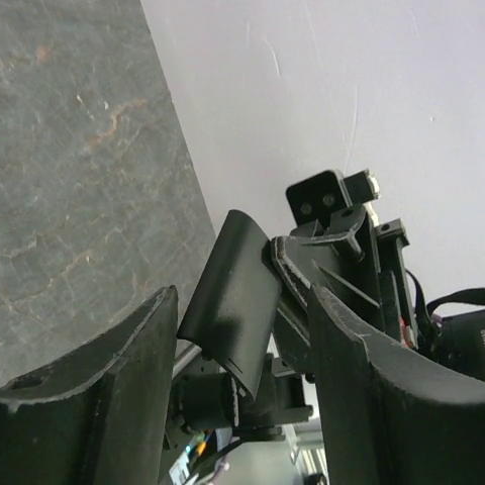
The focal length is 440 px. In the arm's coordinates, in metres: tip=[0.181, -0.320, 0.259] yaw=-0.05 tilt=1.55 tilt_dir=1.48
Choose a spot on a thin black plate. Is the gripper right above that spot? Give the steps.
Thin black plate: pixel (236, 293)
Where the gripper would land: (241, 300)
Error right in the image ≈ -0.002 m
Error up in the image ≈ 0.002 m
Image right, in the arm's axes = (cos(yaw), sin(yaw)) = (cos(-0.05), sin(-0.05)) = (0.999, -0.050)
Image up, in the arm's axes = (-sin(yaw), cos(yaw)) = (0.050, 0.999)
Move = error right × image right + error up × image up = -0.002 × (0.999, -0.050) + 0.002 × (0.050, 0.999) = (-0.002, 0.002) m
Goal = tip + move = (0.181, -0.320) + (-0.002, 0.002) = (0.179, -0.318) m
Distance to move = √((-0.002)² + 0.002²) = 0.003 m
Lined up (within 0.02 m)? 0.003 < 0.02, so yes
